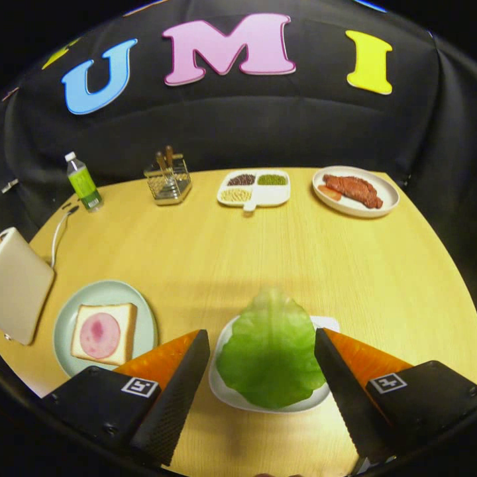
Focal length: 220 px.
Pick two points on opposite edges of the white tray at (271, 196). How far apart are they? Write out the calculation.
Physical size ≈ 16.4 cm
Edge pixels: (218, 190), (290, 190)
Apparent size = 290 - 218 = 72 px
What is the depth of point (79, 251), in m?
0.375
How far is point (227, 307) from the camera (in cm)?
27.8
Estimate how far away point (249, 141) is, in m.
0.587
